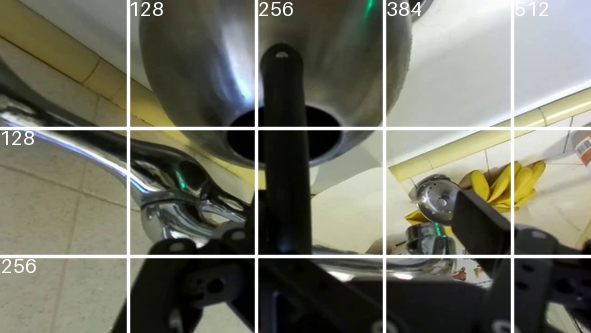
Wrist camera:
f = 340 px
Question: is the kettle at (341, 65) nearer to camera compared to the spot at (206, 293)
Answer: Nope

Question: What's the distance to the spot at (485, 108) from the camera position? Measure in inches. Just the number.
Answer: 18.1

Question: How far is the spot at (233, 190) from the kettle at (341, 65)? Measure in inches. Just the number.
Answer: 11.0

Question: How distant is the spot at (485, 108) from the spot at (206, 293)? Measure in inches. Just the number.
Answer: 18.3

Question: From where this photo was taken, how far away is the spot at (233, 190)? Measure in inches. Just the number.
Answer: 16.2

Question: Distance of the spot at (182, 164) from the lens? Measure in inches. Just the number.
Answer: 7.2

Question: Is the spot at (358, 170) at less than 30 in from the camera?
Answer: Yep

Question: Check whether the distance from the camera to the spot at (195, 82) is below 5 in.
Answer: Nope

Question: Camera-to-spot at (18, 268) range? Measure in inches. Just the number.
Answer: 7.5

